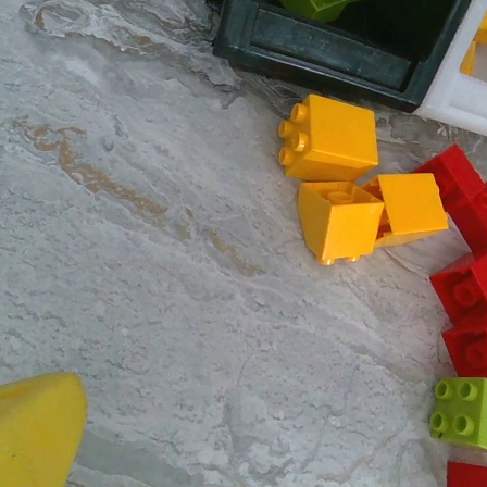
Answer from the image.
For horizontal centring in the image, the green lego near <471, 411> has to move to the left.
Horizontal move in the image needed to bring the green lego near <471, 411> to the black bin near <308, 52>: left.
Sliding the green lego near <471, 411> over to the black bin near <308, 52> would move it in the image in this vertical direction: up.
